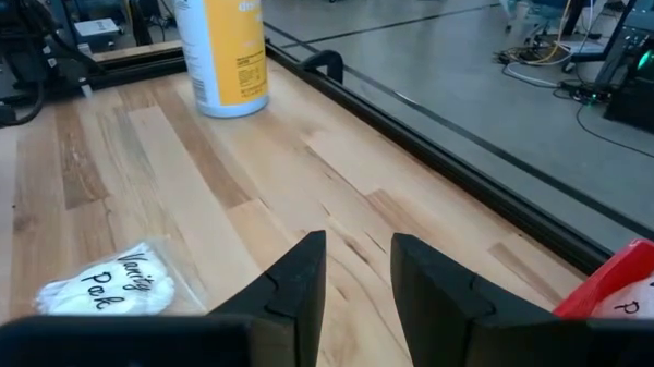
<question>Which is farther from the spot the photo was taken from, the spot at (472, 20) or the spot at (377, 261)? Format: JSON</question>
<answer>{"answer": "spot at (472, 20)"}</answer>
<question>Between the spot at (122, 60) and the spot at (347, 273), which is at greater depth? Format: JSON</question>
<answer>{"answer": "spot at (122, 60)"}</answer>
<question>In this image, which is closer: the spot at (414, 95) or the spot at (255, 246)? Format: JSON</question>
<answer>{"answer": "spot at (255, 246)"}</answer>
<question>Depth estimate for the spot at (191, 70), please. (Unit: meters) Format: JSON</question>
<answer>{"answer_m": 0.462}</answer>
